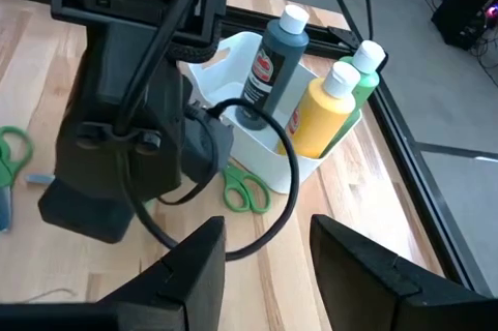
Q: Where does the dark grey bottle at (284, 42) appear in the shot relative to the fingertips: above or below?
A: In the shot, the dark grey bottle at (284, 42) is above the fingertips.
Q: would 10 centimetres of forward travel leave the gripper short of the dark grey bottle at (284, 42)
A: yes
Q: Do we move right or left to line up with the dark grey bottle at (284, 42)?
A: That's right.
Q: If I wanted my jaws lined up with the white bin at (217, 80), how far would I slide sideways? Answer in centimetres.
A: Should be 4.5 centimetres to the left.
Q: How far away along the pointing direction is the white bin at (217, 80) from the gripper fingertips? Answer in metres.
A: 0.389 metres forward.
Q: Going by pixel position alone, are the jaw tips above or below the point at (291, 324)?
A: The jaw tips appear above the point at (291, 324) in the picture.
